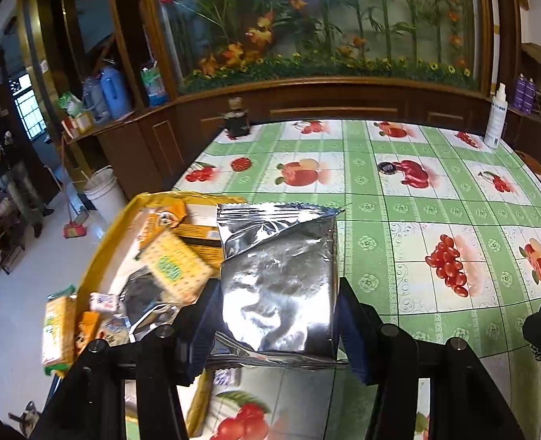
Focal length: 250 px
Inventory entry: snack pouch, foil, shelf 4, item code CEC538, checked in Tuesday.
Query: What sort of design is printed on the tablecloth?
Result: It has a green and white checked design with pictures of red fruit.
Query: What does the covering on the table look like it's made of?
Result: It looks like a smooth, shiny plastic or vinyl sheet.
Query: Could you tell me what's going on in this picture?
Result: Two dark gripper fingers hold a shiny silver pouch over a fruit-patterned tablecloth, beside a yellow box filled with assorted packets.
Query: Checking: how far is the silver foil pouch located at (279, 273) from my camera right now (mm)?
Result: 109
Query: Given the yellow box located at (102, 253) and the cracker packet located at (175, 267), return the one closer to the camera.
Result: cracker packet
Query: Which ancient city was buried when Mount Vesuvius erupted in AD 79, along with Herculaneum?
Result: Pompeii was buried in that eruption.
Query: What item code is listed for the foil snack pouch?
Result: The item code is CEC538.
